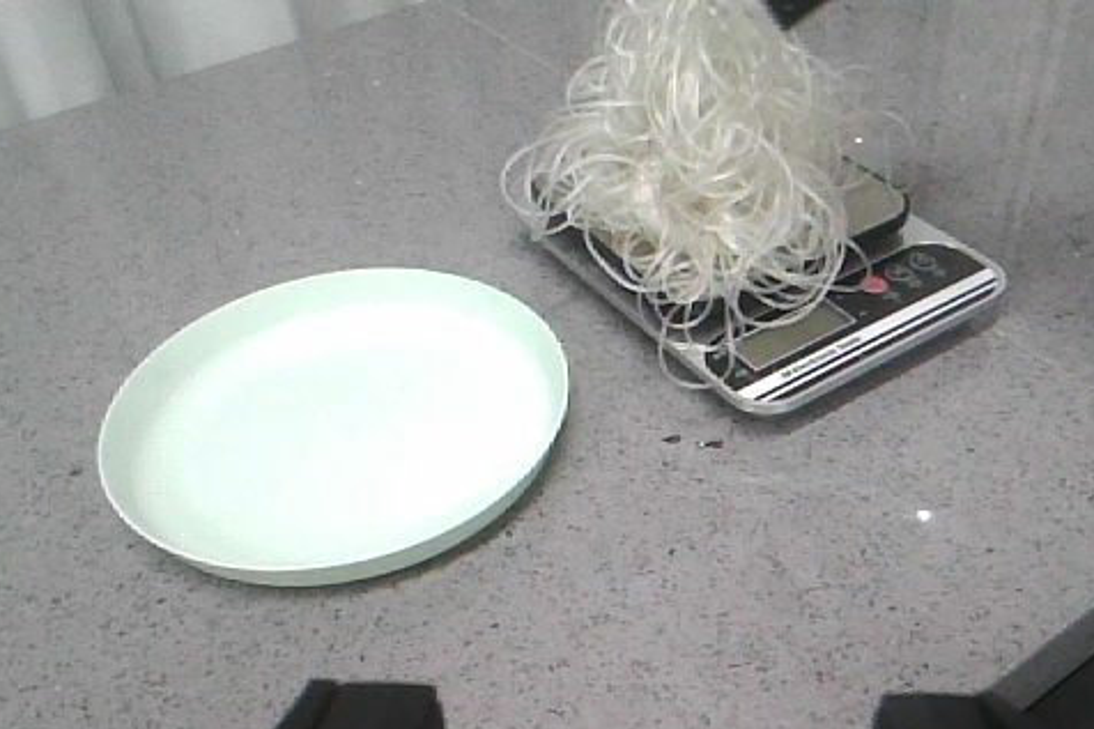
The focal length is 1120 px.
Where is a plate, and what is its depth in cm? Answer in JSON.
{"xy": [336, 424], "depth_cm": 46.6}
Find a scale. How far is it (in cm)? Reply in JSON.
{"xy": [915, 286], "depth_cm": 49.2}
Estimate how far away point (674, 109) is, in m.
0.458
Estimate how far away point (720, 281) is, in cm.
47.1
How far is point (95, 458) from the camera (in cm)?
46.4
